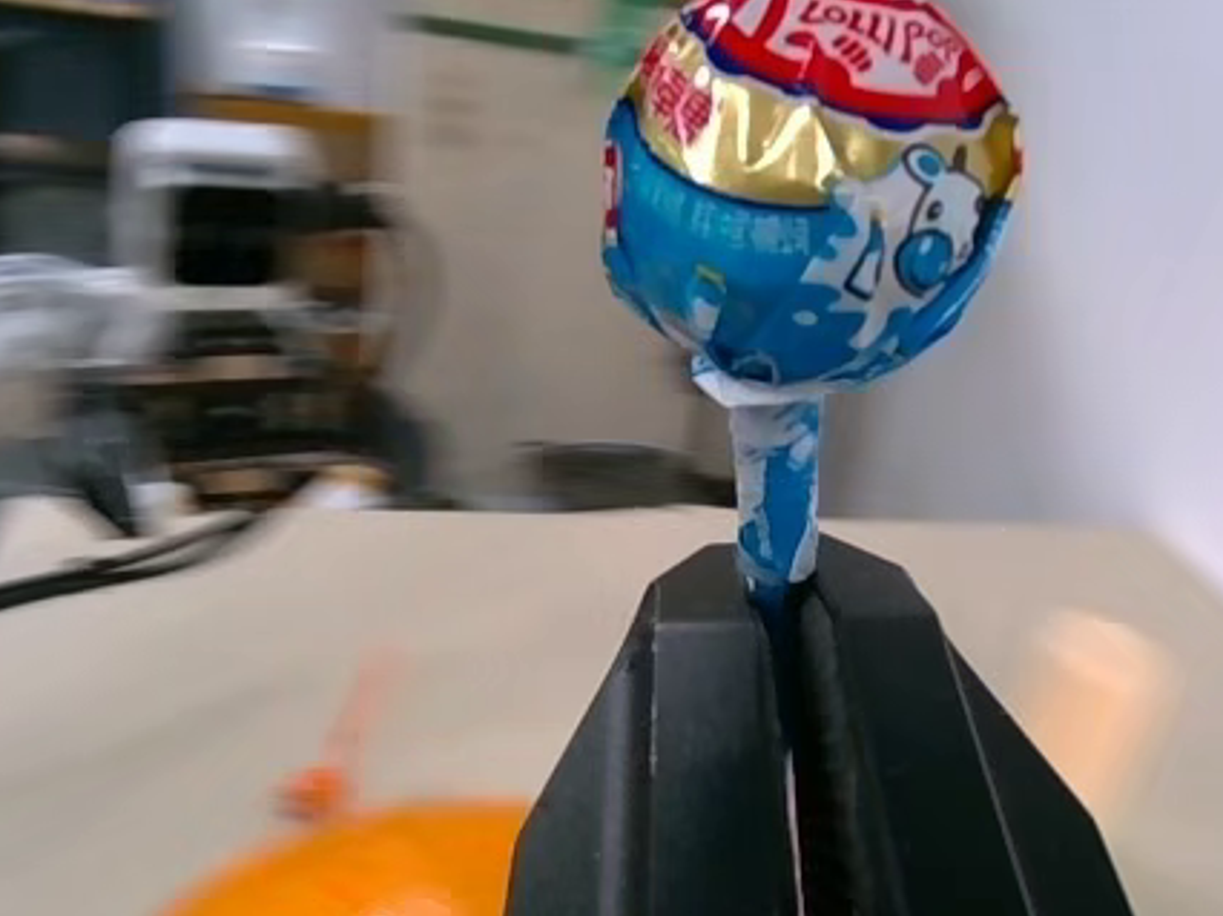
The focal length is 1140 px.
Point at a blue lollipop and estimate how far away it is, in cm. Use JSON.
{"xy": [808, 188], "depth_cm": 7.6}
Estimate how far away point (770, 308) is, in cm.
7.8
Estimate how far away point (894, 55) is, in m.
0.079
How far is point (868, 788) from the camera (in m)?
0.067
